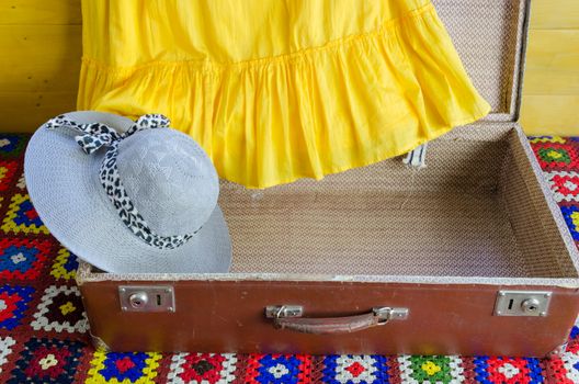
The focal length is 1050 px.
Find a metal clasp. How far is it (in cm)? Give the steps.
Location: (146, 298)
Edge pixels: (118, 297), (173, 298)
Size in the image = sqrt((173 - 118)^2 + (298 - 297)^2) = 55 px
Real size: about 7.3 cm
Depth = focal length * real size / size in the image = 1050 * 7.3 / 55 = 139.4 cm
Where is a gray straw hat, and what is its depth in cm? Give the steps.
Location: (127, 193)
Edge pixels: (29, 143), (230, 248)
Size in the image = sqrt((230 - 29)^2 + (248 - 143)^2) = 227 px
Real size: about 30.2 cm
Depth = focal length * real size / size in the image = 1050 * 30.2 / 227 = 139.7 cm
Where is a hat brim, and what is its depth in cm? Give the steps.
Location: (99, 216)
Edge pixels: (26, 155), (226, 271)
Size in the image = sqrt((226 - 26)^2 + (271 - 155)^2) = 231 px
Real size: about 30.7 cm
Depth = focal length * real size / size in the image = 1050 * 30.7 / 231 = 139.5 cm
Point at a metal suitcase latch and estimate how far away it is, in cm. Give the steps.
Location: (522, 303)
Edge pixels: (495, 304), (549, 302)
Size in the image = sqrt((549 - 495)^2 + (304 - 302)^2) = 54 px
Real size: about 7.3 cm
Depth = focal length * real size / size in the image = 1050 * 7.3 / 54 = 141.9 cm
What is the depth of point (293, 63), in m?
1.556
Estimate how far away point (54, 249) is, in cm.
165.7
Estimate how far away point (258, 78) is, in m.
1.574
